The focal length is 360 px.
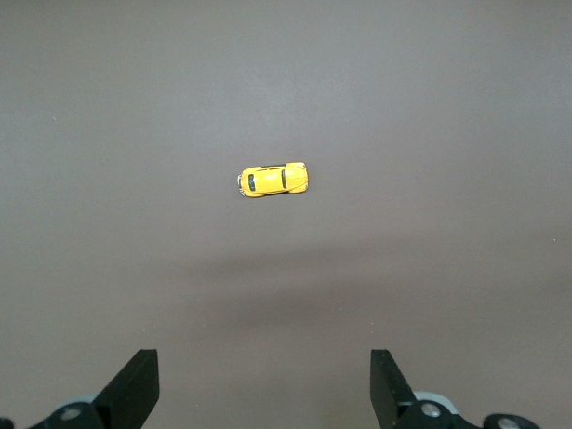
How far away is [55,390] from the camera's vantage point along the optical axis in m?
0.62

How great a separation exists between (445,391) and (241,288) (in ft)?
1.34

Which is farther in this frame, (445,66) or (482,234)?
(482,234)

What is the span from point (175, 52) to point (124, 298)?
1.333 feet

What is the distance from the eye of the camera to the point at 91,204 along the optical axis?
0.58m

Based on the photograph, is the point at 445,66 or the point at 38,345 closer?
the point at 445,66

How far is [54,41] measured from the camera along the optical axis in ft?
1.80

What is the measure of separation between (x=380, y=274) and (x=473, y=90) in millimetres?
328

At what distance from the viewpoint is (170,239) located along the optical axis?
0.59 m

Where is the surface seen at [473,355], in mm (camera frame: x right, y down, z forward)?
(329, 246, 622)

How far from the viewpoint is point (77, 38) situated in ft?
1.80

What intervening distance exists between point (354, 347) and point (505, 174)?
383 millimetres

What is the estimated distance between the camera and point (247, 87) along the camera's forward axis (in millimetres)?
562

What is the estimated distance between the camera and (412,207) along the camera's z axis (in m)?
0.59

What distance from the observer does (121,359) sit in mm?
619

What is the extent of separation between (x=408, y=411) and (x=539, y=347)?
2.229ft

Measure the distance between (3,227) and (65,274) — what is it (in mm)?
124

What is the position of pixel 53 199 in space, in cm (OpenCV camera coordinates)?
(-37.7, -2.4, 58.2)

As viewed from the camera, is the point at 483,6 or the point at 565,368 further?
the point at 565,368

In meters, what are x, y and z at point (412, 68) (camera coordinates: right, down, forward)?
(0.197, -0.227, 0.559)

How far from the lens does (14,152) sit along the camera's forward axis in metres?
0.57
